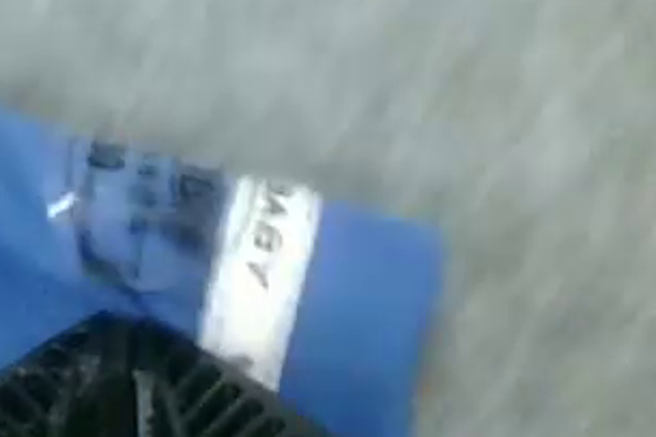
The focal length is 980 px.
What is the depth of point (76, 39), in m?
0.12
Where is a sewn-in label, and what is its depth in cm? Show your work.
Pixel: (254, 263)
Edges: (213, 269), (301, 291)
Size in the image = √((301 − 213)² + (291 − 269)²) = 91 px
True size ≈ 1.1 cm
Distance from the camera = focal length × true size / size in the image = 980 × 1.1 / 91 = 11.8 cm
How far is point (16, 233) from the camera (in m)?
0.12
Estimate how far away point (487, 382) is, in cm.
12.7
